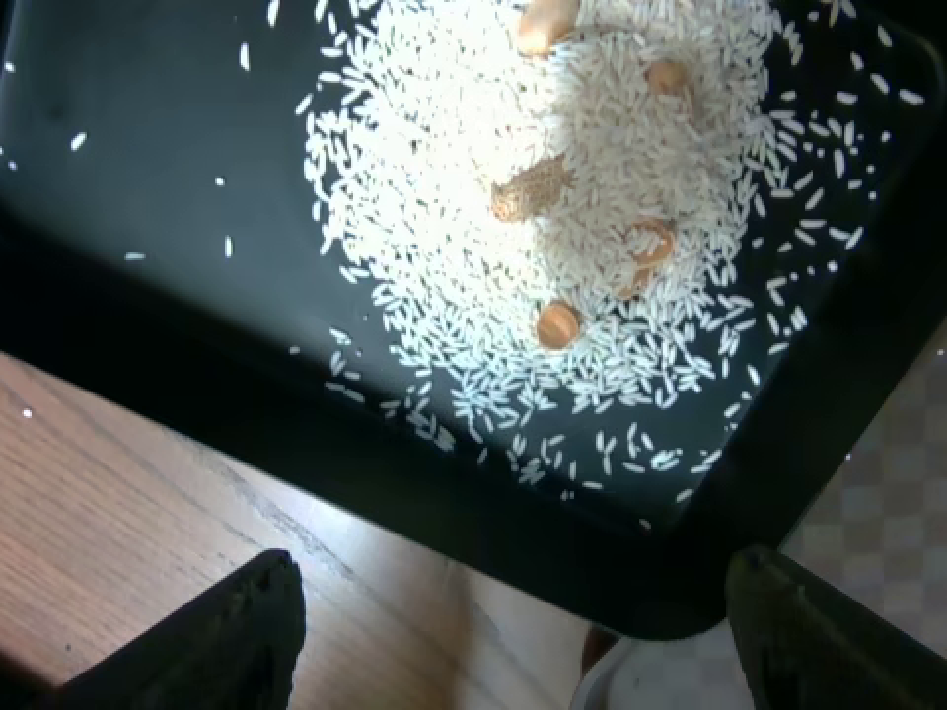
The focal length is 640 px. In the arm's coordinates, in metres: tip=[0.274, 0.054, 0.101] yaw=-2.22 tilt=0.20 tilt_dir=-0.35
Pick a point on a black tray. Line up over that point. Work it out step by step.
Black tray: pixel (12, 288)
Going straight down, the gripper lands at: (528, 372)
Offset right in the picture: about -0.156 m
Offset up in the picture: about 0.026 m
Picture right, in the arm's axes = (cos(yaw), sin(yaw)) = (cos(-2.22), sin(-2.22)) = (-0.605, -0.797)
Picture up, in the arm's axes = (-sin(yaw), cos(yaw)) = (0.797, -0.605)
Move = offset right * picture right + offset up * picture up = -0.156 * (-0.605, -0.797) + 0.026 * (0.797, -0.605) = (0.115, 0.109) m
Goal = tip + move = (0.274, 0.054) + (0.115, 0.109) = (0.389, 0.163) m
Length of the move = sqrt(0.115^2 + 0.109^2) = 0.158 m
Lined up to begin with (within 0.02 m)? 0.158 >= 0.02, so no
